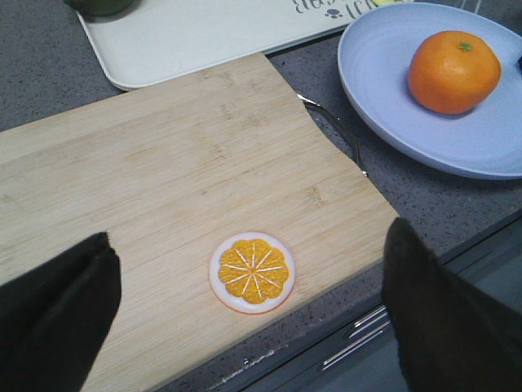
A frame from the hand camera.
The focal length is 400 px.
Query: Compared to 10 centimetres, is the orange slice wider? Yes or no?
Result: no
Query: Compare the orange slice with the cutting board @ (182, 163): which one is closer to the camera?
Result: The orange slice is closer.
